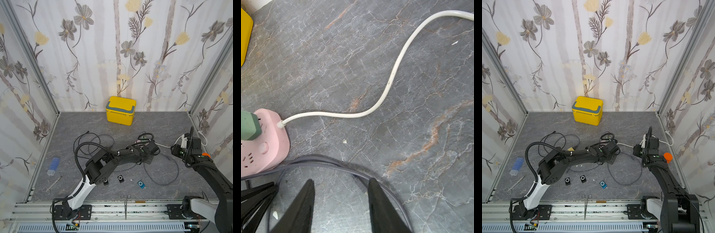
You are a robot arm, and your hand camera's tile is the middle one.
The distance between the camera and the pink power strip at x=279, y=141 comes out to 21.1 centimetres.
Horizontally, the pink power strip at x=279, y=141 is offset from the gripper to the left.
